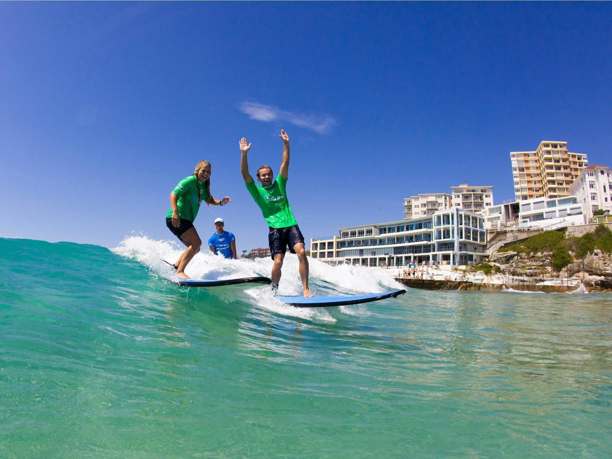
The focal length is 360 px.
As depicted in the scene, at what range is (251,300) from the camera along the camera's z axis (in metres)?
6.97

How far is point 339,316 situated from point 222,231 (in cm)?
464

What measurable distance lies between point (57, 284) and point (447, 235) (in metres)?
70.5

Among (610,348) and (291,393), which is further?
(610,348)

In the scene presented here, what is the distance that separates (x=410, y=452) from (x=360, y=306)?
6863mm

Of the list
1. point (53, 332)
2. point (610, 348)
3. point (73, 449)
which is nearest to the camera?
point (73, 449)

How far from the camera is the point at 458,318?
28.5 ft

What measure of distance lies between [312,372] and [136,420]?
1.57 m

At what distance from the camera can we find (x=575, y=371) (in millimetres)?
3676

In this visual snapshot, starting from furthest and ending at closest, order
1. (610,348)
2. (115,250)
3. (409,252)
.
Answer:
(409,252)
(115,250)
(610,348)

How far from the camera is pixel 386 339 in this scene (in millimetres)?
5246

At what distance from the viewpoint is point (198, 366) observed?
10.2ft

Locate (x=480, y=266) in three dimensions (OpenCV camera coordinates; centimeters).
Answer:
(2754, 577, 5709)

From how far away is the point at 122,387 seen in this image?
252cm

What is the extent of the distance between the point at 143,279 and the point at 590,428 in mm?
7754

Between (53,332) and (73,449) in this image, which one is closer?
(73,449)

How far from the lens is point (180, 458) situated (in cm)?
177

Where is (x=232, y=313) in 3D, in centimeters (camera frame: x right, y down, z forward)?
(-122, 139, 602)

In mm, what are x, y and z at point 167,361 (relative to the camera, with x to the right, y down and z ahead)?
(-1195, 1141, 3131)

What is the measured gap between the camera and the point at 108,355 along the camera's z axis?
318 centimetres

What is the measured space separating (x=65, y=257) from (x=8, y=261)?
5.13 ft

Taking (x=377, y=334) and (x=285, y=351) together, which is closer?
(x=285, y=351)

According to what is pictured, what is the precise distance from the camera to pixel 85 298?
212 inches
